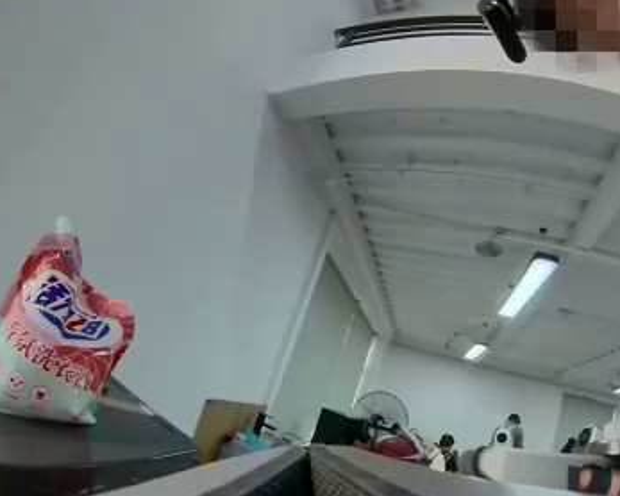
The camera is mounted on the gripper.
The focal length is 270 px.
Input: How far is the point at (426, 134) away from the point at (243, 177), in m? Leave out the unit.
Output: 1.16
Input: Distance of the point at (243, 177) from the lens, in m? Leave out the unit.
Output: 1.44
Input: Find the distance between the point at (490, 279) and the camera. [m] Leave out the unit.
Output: 2.63
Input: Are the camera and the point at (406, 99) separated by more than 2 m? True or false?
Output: False.
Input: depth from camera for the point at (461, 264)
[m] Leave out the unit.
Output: 2.65
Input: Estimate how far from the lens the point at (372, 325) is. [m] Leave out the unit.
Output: 4.64
